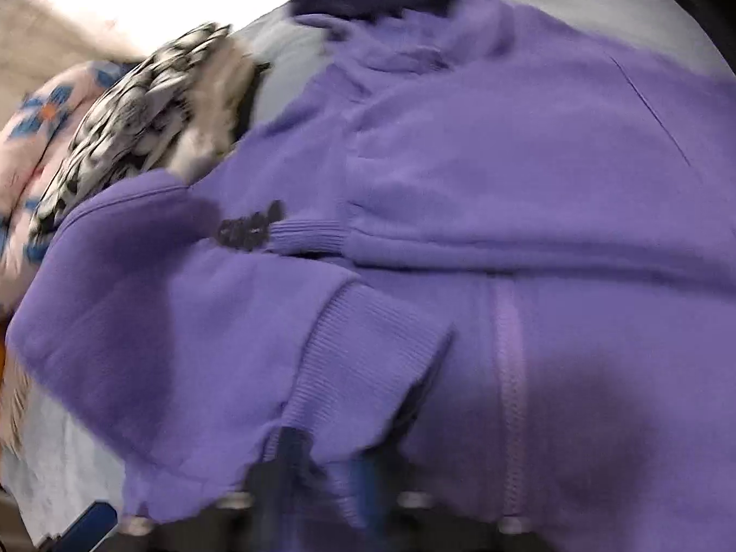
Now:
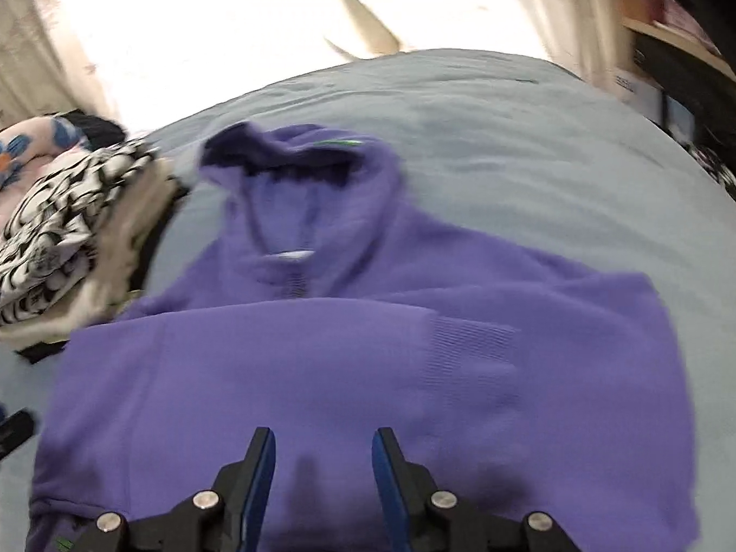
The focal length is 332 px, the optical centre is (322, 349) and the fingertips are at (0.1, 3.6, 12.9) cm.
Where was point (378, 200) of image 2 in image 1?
[494, 8]
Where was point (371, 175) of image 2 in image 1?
out of view
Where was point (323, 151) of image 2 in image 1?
out of view
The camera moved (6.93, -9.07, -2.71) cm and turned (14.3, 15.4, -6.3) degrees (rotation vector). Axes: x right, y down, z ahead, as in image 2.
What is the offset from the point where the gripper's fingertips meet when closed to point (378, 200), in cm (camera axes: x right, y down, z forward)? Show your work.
Same point in image 1: (494, 8)
Lens distortion: too large to triangulate
Estimated depth ≈ 24.3 cm
Right of the camera ≈ 4.4 cm
Down from the camera ≈ -11.9 cm
From the fingertips = (right, down, depth) - fingertips = (4.4, -11.9, 24.3) - (0.1, 3.6, 12.9) = (4.3, -15.5, 11.4) cm
Would the fingertips close on that exact spot? no
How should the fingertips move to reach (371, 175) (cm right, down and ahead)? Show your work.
Same point in image 1: out of view, so can't triangulate
Estimated depth ≈ 25.9 cm
Right of the camera ≈ 4.3 cm
Down from the camera ≈ -15.2 cm
From the fingertips = (right, down, depth) - fingertips = (4.3, -15.2, 25.9) - (0.1, 3.6, 12.9) = (4.2, -18.8, 13.0) cm
Would the fingertips close on that exact spot? no
